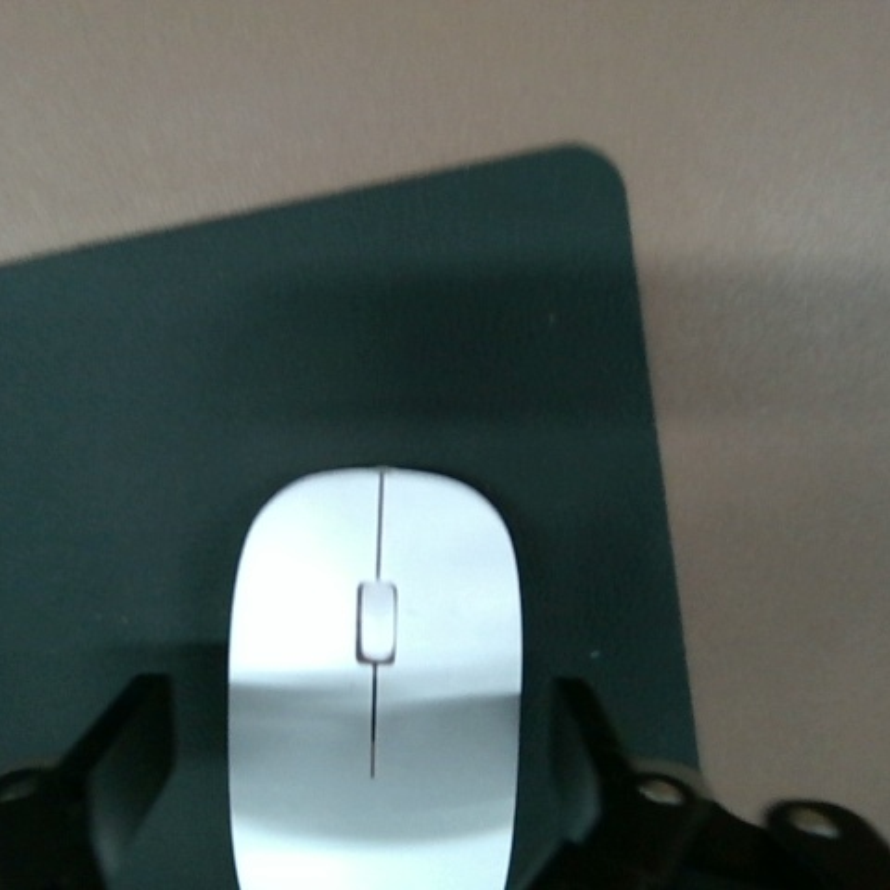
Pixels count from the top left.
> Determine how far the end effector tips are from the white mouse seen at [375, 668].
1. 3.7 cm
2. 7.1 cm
1
